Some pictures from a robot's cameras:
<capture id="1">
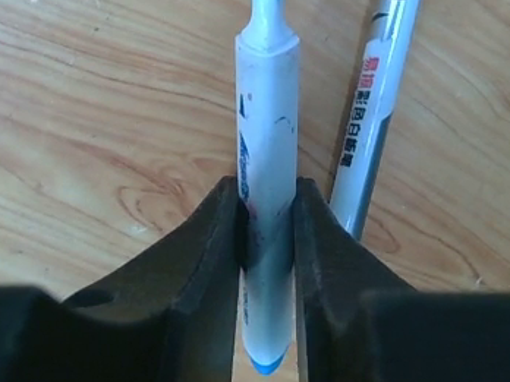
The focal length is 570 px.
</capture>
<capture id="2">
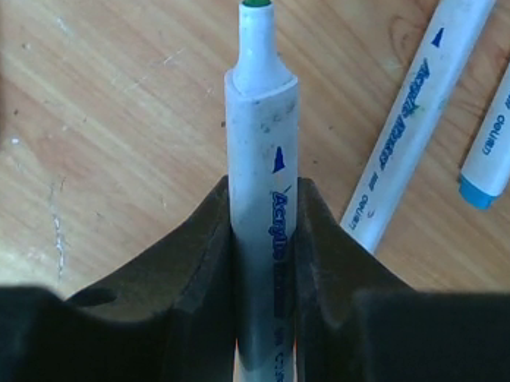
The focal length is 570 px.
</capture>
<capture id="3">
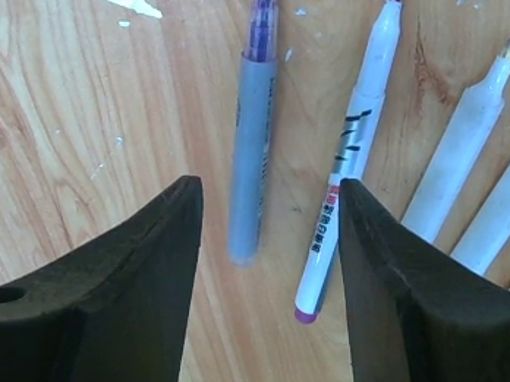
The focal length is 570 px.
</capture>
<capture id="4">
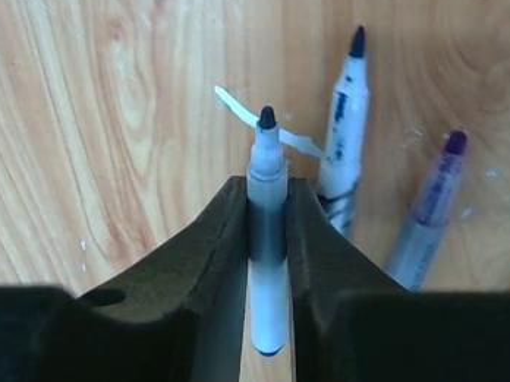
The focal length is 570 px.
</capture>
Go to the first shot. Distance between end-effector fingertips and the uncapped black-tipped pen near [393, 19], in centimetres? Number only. 5.4
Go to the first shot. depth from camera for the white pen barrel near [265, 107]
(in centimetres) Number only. 11.2
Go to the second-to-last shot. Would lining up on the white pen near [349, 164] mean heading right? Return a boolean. true
